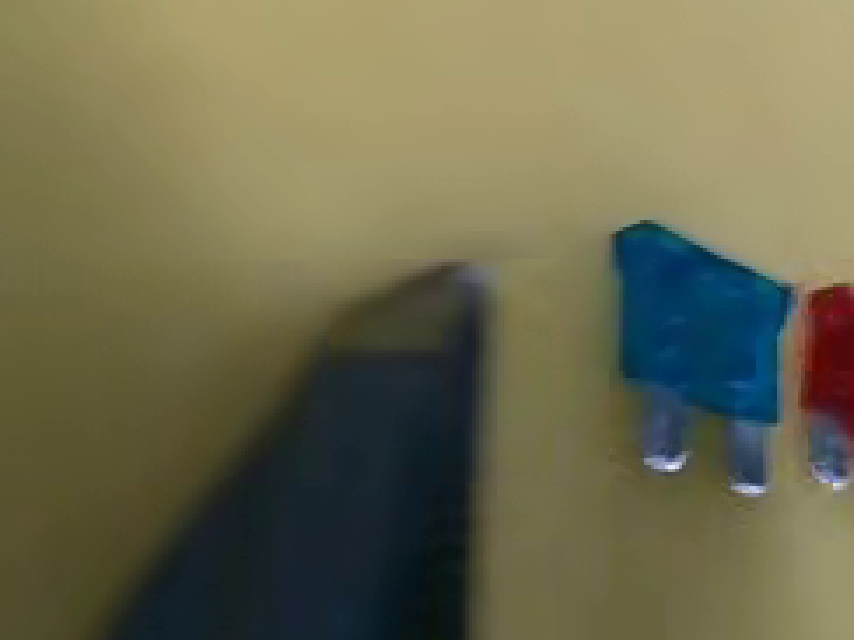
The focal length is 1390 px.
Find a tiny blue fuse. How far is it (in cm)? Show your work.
Pixel: (705, 316)
Edge pixels: (680, 465), (705, 250)
Apparent size = √((705 - 680)² + (465 - 250)²) = 216 px
Physical size ≈ 1.8 cm
Distance = focal length × physical size / apparent size = 1390 × 1.8 / 216 = 11.6 cm
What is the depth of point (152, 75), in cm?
9.3
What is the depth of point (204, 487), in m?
0.082
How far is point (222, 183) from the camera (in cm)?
9.2
